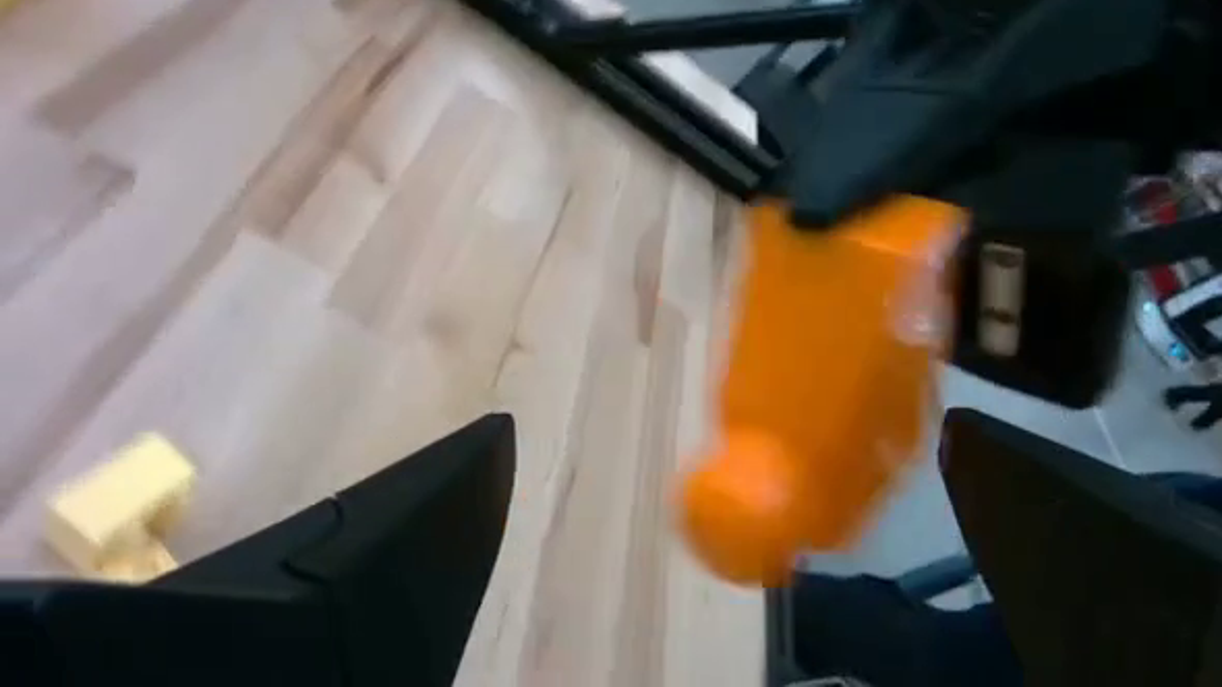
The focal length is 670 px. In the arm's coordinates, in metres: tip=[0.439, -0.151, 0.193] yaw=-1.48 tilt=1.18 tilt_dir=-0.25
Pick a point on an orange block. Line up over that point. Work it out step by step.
Orange block: at (819, 408)
Where the gripper would land: (331, 676)
Error right in the image ≈ 0.015 m
Error up in the image ≈ 0.009 m
Image right, in the arm's axes = (cos(yaw), sin(yaw)) = (cos(-1.48), sin(-1.48)) = (0.091, -0.996)
Image up, in the arm's axes = (-sin(yaw), cos(yaw)) = (0.996, 0.091)
Move = error right × image right + error up × image up = 0.015 × (0.091, -0.996) + 0.009 × (0.996, 0.091) = (0.010, -0.014) m
New position = tip + move = (0.439, -0.151) + (0.010, -0.014) = (0.449, -0.165) m
Length of the move = √(0.010² + (-0.014)²) = 0.017 m
Lined up before the move (within 0.02 m)? 0.017 < 0.02, so yes
